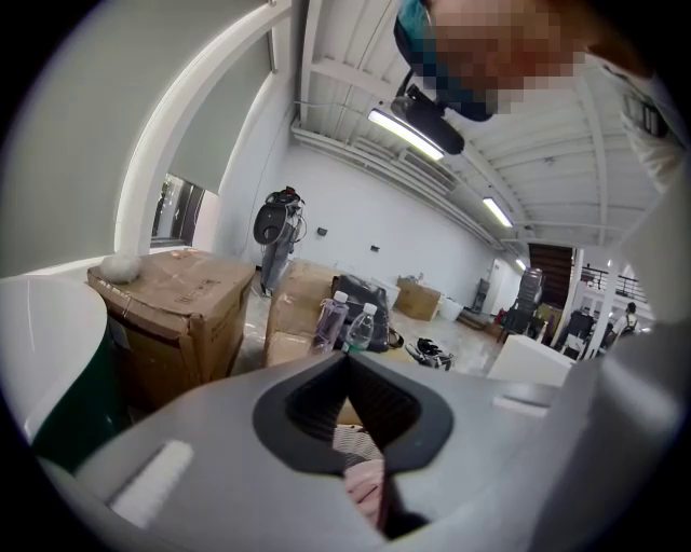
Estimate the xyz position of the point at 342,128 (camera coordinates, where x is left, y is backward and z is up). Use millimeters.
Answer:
(113, -2154, 2431)

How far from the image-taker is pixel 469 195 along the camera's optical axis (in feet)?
8.642

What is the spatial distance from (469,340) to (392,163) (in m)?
3.400

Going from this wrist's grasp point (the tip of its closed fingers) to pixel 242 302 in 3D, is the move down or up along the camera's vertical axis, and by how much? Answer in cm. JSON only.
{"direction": "down", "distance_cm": 6.9}

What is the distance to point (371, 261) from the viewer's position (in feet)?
10.206

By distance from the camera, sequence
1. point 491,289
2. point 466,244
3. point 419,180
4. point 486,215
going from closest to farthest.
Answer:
1. point 419,180
2. point 486,215
3. point 466,244
4. point 491,289

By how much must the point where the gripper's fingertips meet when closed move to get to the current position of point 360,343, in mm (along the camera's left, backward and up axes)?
(-18, -279, -117)

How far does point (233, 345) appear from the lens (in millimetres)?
655

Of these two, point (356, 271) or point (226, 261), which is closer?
point (226, 261)

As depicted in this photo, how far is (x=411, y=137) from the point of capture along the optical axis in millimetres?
1594

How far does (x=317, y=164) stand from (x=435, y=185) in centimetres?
217.4

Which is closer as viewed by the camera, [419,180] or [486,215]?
[419,180]

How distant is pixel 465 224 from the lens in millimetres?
3395

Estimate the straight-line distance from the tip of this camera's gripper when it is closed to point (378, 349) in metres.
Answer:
0.509

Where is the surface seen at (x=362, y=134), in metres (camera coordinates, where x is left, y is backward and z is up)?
(-0.208, -2.186, 2.335)

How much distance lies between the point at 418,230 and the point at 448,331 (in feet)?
6.897

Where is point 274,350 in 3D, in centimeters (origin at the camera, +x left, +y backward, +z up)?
(21.3, -41.5, -21.6)

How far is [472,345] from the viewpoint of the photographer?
225.8cm

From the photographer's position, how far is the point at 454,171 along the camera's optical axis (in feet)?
7.459

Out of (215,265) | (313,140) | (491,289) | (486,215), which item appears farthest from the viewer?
(491,289)

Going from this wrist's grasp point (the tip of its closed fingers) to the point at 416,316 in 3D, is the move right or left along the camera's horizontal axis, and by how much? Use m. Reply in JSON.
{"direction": "right", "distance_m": 1.205}

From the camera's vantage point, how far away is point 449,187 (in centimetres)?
252.3

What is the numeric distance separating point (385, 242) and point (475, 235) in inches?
107.82

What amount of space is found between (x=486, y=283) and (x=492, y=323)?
1444 mm

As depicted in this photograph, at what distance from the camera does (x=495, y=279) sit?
13.914 feet

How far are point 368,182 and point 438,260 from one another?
2.305 meters

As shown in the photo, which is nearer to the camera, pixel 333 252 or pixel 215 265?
pixel 215 265
